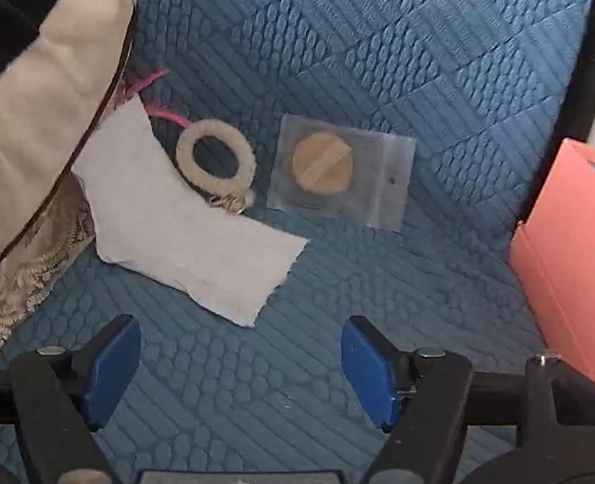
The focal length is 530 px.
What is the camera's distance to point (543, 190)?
16.07 inches

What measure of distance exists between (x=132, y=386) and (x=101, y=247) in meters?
0.10

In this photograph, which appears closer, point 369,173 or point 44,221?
point 44,221

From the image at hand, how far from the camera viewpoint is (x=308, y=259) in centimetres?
38.4

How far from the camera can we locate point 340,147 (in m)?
0.42

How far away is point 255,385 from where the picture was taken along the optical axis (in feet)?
0.93

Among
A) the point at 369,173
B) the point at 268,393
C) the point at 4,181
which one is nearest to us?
the point at 4,181

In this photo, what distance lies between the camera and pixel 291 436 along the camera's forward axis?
0.26 meters

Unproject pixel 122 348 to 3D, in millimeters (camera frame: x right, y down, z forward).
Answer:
(-41, 26, 119)

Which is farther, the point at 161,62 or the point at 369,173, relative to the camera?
the point at 369,173

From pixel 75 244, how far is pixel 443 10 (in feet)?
1.02

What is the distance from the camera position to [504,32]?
1.196ft

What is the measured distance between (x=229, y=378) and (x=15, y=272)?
0.447 ft

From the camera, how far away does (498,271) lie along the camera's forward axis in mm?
417

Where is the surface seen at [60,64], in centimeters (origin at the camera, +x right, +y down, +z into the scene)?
(-13.3, -10.0, 26.5)

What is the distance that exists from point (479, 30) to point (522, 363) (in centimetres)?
24.7

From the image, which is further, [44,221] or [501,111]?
[501,111]

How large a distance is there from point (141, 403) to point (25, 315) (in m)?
0.09

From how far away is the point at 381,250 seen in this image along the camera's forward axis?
1.353 ft

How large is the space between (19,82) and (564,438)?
0.27 metres

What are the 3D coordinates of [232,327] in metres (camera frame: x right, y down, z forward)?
(-0.039, 0.052, 0.315)

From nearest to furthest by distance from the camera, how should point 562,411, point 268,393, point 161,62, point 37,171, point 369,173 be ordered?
point 562,411
point 37,171
point 268,393
point 161,62
point 369,173

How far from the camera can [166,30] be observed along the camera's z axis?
36.1cm
